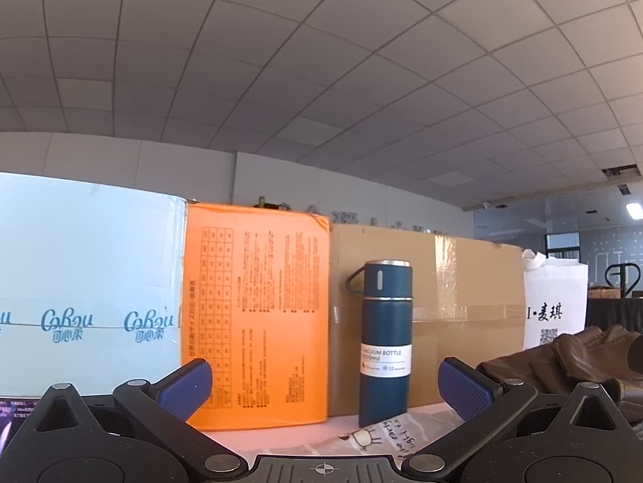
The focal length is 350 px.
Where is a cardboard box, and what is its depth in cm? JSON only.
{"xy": [465, 310], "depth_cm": 55.8}
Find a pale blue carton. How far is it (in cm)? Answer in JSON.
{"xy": [64, 291], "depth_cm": 25.8}
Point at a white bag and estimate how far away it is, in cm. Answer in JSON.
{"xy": [556, 301], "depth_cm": 66.0}
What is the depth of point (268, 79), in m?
2.55
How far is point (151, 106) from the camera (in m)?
2.76
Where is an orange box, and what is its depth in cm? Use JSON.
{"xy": [255, 310], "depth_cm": 43.2}
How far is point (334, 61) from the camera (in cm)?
231.1
